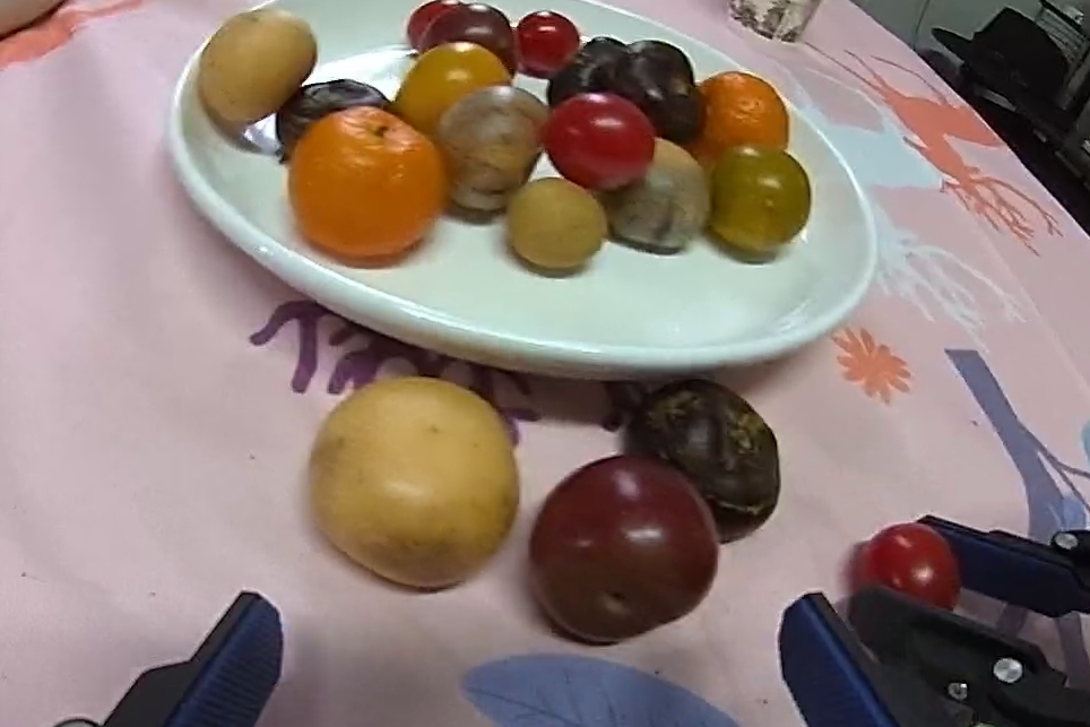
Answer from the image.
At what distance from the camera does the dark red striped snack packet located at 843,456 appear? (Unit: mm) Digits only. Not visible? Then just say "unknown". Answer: unknown
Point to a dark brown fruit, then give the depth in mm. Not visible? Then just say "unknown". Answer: 707,455, 162 millimeters
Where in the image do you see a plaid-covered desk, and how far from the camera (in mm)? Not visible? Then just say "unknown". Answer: unknown
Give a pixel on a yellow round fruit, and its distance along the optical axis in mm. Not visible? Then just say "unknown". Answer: 413,479, 132 millimeters
